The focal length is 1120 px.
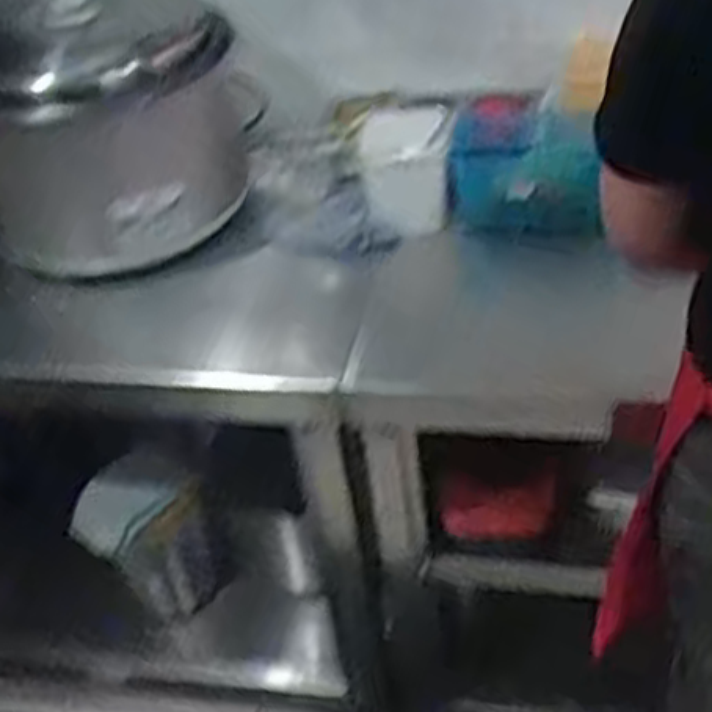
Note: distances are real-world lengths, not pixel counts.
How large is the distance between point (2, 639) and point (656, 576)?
1.277 metres

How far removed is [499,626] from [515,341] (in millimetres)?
447

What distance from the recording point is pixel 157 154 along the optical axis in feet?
4.814

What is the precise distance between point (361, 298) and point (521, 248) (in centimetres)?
23.2

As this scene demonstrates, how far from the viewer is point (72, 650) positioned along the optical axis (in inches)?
75.73

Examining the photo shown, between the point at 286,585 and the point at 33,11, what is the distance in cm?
95.4

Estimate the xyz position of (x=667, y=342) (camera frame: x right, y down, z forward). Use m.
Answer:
(0.446, -0.019, 1.596)

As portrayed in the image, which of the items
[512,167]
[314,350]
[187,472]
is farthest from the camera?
[187,472]

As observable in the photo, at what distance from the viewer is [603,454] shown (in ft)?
4.204

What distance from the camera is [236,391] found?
132.9 centimetres

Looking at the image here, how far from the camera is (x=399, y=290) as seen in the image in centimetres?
154.7

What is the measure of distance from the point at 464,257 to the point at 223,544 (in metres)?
0.643

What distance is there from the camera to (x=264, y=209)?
1700 millimetres

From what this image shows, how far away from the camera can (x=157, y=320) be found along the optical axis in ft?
5.143

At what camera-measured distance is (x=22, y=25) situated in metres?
1.516

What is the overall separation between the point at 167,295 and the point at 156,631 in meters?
0.664

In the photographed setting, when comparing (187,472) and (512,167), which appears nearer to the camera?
(512,167)

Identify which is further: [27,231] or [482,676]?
[482,676]

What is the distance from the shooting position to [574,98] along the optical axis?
1.481 metres

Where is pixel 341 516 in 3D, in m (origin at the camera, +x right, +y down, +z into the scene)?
(-0.021, 0.225, 1.570)

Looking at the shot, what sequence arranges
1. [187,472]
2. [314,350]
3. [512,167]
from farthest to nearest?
[187,472] > [314,350] > [512,167]

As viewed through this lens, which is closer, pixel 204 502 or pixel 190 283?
pixel 190 283

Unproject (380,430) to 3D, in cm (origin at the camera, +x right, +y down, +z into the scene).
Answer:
(2.9, 9.0, 134.7)
